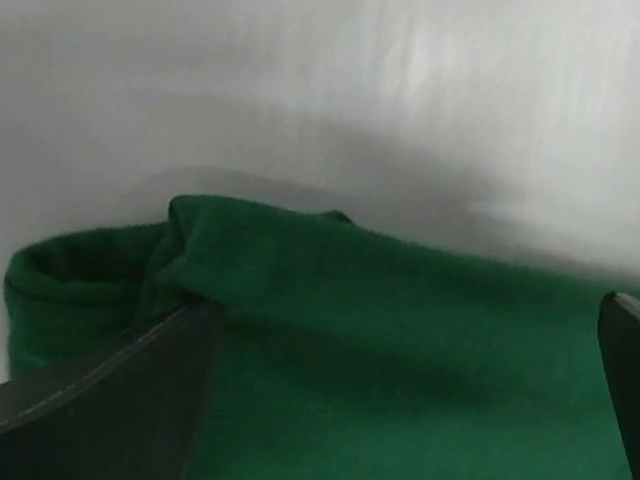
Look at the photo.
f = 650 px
Measured from the fingertips, the cloth at (412, 453) is 58mm away.
